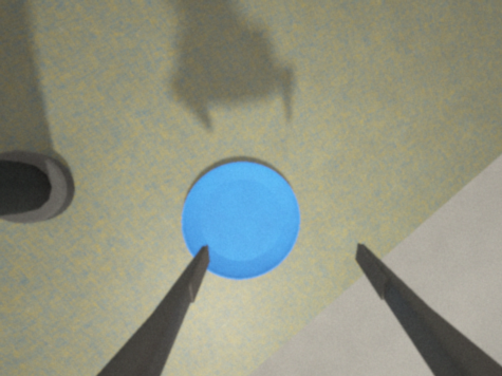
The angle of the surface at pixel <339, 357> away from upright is 0°.
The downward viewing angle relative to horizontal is 81°.
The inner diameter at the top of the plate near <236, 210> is 17.8 cm.
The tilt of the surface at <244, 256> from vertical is 88°.
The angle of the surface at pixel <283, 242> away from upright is 64°.
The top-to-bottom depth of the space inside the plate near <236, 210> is 1.3 cm.
